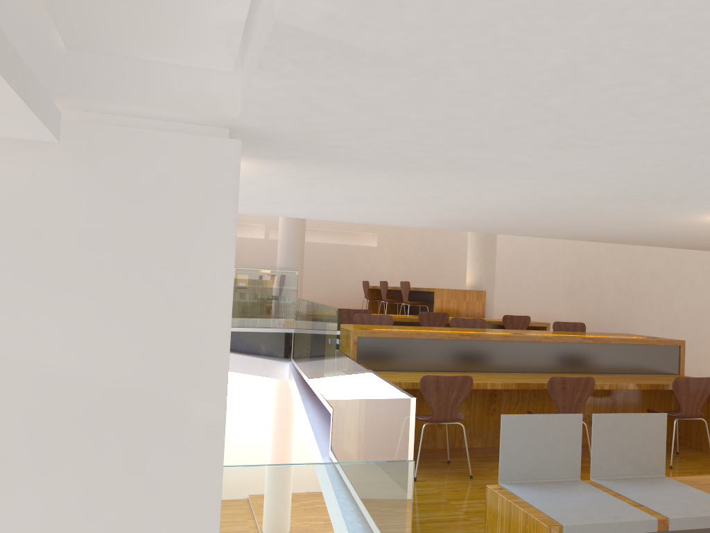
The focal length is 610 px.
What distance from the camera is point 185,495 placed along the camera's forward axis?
1.14 meters

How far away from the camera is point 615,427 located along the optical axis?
124 inches

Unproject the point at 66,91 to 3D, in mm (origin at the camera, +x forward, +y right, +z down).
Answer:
(1055, -495, -299)

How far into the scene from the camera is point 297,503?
102 inches

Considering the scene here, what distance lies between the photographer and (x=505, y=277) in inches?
457

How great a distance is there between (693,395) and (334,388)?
9.07ft

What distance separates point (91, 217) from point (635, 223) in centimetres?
199

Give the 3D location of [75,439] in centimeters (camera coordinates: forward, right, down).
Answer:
(109, -50, 31)

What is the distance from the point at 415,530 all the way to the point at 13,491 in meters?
2.53

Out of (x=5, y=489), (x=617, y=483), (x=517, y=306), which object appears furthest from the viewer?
(x=517, y=306)

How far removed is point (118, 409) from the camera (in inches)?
43.7

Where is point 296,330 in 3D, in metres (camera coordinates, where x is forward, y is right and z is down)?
(7.51, -0.72, 0.78)

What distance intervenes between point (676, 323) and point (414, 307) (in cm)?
455

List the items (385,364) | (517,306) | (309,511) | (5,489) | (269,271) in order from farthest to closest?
(517,306), (269,271), (385,364), (309,511), (5,489)

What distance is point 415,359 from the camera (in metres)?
4.92

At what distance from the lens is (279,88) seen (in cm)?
95

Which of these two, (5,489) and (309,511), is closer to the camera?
(5,489)

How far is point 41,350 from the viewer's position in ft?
3.54

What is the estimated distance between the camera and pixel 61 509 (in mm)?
1081

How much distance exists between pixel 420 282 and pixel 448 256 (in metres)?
0.81

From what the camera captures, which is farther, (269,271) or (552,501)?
(269,271)

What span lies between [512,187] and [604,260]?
7.87 meters
